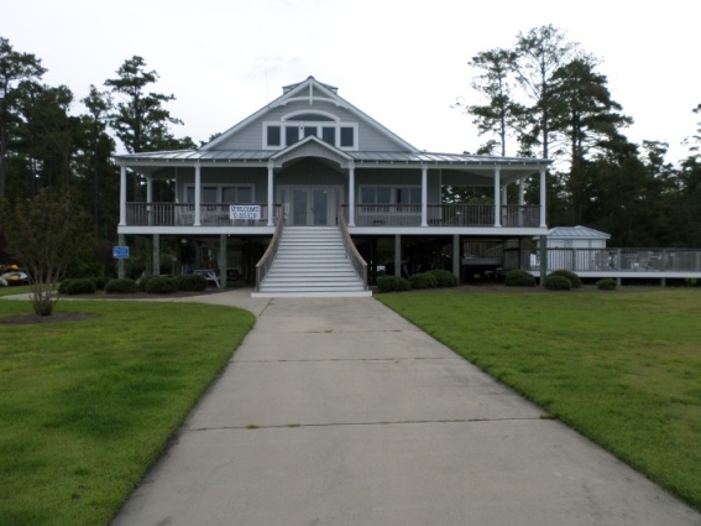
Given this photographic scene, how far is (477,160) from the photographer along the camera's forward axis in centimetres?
2514

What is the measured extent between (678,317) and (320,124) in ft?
58.2

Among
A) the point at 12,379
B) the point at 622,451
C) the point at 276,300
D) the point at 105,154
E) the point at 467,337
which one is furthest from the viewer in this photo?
the point at 105,154

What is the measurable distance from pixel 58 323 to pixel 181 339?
423 centimetres

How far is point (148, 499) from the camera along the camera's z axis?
4.04 m

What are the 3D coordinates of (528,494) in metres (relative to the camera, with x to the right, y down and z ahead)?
(1.15, 1.49, 4.08)

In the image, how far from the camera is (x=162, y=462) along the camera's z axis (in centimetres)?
473

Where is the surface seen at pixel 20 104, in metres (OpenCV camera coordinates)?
(-27.96, -13.41, 53.26)

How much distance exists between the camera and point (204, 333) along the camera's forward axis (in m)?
11.2

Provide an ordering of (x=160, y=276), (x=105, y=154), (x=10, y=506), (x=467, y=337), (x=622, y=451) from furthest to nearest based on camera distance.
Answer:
(x=105, y=154) → (x=160, y=276) → (x=467, y=337) → (x=622, y=451) → (x=10, y=506)

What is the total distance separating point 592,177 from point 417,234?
2748 cm

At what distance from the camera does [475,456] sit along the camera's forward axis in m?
4.82

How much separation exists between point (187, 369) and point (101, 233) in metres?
57.0

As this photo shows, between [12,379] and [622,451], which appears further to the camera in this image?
[12,379]

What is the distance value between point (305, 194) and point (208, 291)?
288 inches

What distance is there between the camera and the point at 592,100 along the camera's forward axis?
46960mm

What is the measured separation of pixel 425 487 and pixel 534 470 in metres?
0.86

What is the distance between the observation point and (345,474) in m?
4.44

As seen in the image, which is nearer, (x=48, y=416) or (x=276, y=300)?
(x=48, y=416)

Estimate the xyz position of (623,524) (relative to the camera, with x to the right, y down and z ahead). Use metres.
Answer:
(1.58, 1.51, 3.66)

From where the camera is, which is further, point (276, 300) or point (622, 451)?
point (276, 300)

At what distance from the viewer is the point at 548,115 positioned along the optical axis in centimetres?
4488

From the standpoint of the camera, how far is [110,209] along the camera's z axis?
6143 centimetres
